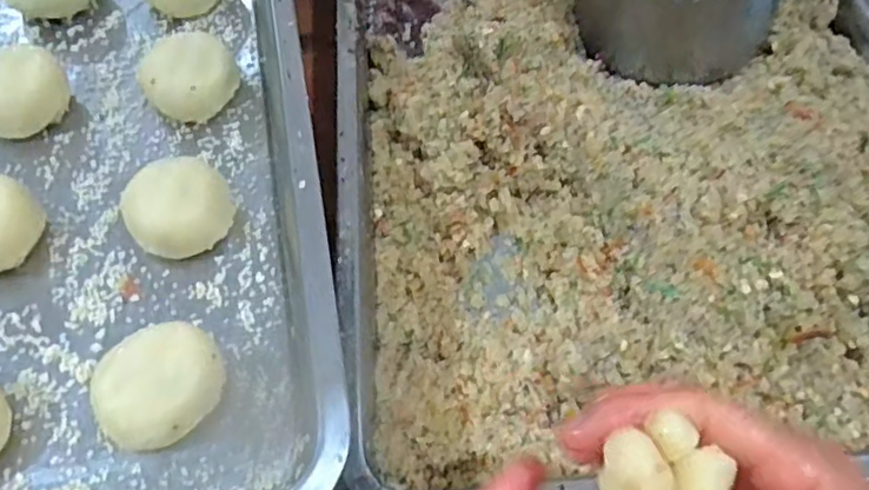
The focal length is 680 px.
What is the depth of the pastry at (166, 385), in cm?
29.6
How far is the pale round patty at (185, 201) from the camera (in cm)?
34.7
